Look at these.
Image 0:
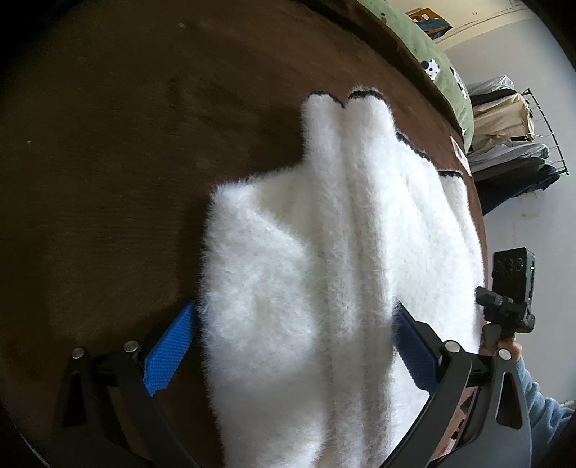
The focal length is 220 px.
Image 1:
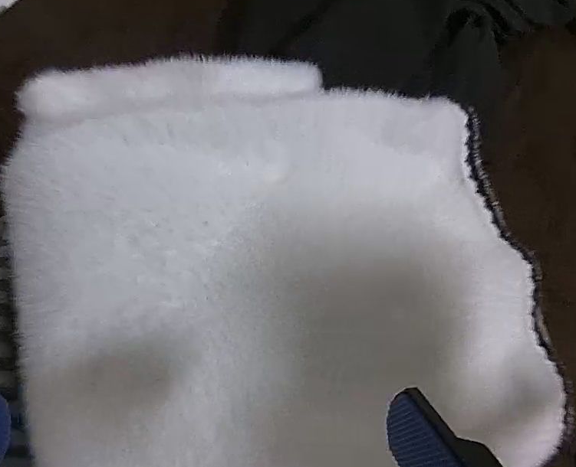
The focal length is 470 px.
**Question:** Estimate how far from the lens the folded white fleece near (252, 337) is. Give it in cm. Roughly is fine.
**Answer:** 20 cm

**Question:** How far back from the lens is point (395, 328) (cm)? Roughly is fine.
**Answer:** 23 cm

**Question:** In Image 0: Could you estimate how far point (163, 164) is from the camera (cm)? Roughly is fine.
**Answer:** 10 cm

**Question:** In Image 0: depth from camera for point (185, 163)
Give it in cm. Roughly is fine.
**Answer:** 11 cm

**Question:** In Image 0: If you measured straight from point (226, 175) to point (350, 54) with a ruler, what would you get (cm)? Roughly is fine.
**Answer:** 31 cm

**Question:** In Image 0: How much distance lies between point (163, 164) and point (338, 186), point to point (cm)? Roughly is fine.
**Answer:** 10 cm

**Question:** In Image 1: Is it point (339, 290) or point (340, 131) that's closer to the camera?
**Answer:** point (339, 290)

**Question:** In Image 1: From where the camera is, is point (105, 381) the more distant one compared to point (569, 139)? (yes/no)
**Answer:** no

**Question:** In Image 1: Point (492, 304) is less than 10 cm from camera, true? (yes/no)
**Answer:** no

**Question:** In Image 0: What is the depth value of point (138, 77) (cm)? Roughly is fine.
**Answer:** 9 cm

